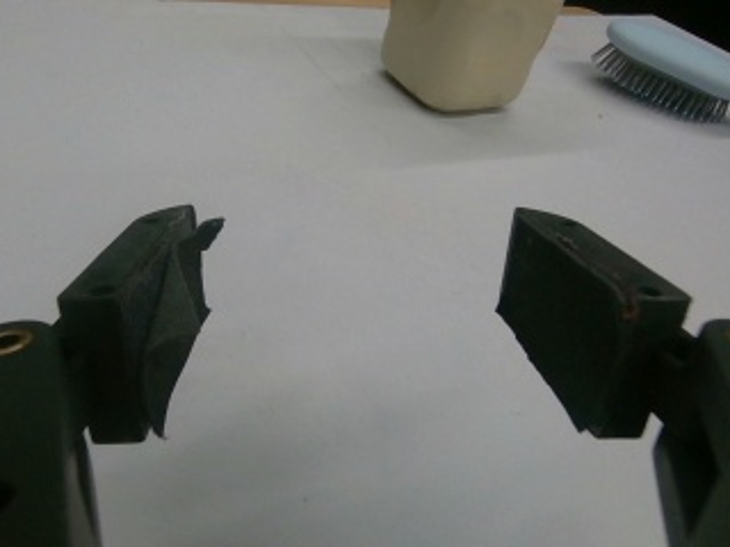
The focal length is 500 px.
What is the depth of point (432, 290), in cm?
20.1
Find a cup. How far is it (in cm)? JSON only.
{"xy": [466, 53], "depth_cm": 28.5}
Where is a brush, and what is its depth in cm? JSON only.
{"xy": [696, 78], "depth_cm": 36.7}
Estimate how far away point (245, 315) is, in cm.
17.5
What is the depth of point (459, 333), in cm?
18.7
